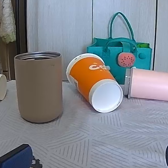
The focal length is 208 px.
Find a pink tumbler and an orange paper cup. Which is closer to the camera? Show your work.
Pink tumbler: pixel (151, 84), depth: about 40.3 cm
Orange paper cup: pixel (94, 83), depth: about 34.8 cm
Depths: 34.8 < 40.3
Answer: orange paper cup
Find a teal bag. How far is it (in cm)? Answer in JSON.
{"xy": [119, 55], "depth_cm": 88.2}
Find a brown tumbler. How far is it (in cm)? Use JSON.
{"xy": [39, 87], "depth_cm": 29.1}
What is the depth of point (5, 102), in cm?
38.1
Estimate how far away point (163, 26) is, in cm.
106.5
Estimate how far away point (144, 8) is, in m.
1.022
